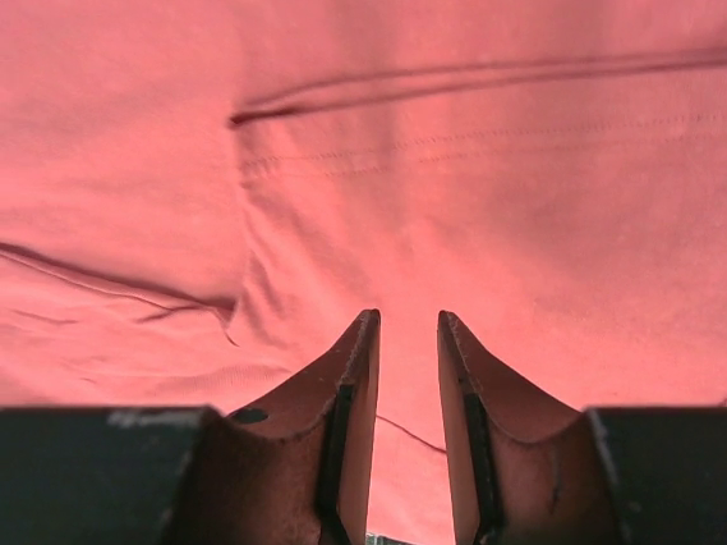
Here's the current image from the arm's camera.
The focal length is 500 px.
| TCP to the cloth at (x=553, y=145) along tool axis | 50 mm |
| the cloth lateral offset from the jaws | right by 47 mm |
